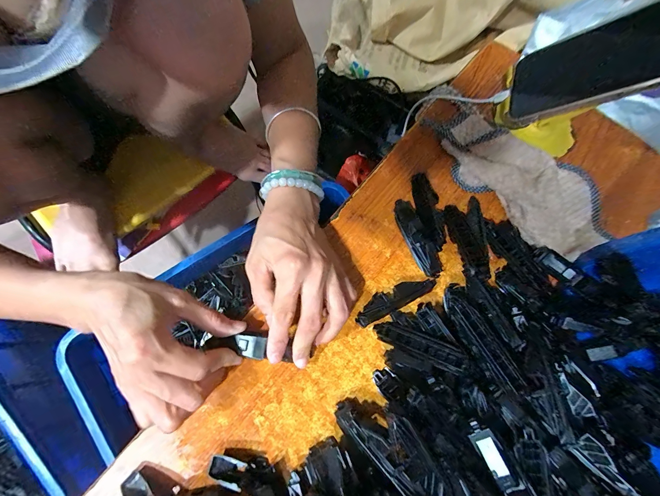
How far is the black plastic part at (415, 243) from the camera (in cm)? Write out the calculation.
Endpoints: (398, 199), (437, 276)
Real size ~ 8.3 cm
Size in pixels = sqrt((437 - 398)**2 + (276 - 199)**2) = 86 px
Focal length ~ 300 px
Distance = focal length * real size / size in pixels = 300 * 8.3 / 86 = 29.0 cm
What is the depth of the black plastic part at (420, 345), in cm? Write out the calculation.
Endpoints: (374, 326), (467, 367)
Real size ~ 8.4 cm
Size in pixels = sqrt((467 - 374)**2 + (367 - 326)**2) = 102 px
Distance = focal length * real size / size in pixels = 300 * 8.4 / 102 = 24.7 cm
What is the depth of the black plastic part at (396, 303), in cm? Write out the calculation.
Endpoints: (355, 319), (434, 279)
Real size ~ 8.2 cm
Size in pixels = sqrt((434 - 355)**2 + (319 - 279)**2) = 89 px
Distance = focal length * real size / size in pixels = 300 * 8.2 / 89 = 27.6 cm
